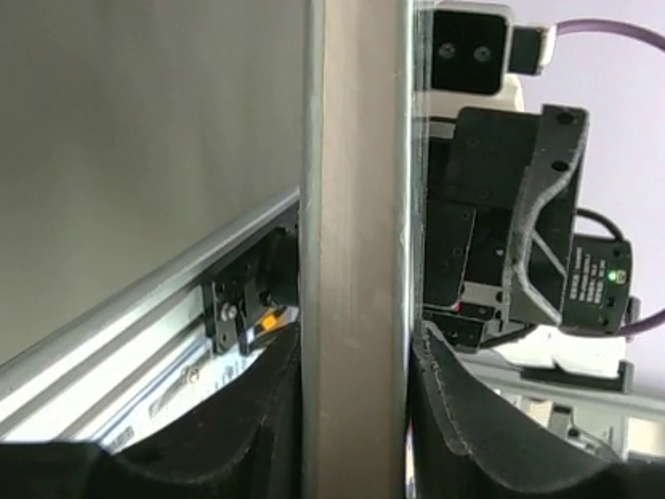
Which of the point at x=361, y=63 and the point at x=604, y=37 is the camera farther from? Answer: point at x=604, y=37
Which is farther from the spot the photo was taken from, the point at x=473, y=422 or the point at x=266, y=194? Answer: point at x=266, y=194
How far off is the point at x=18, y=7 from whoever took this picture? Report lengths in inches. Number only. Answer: 10.4
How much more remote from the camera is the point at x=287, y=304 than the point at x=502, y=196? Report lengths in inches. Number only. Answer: 9.5
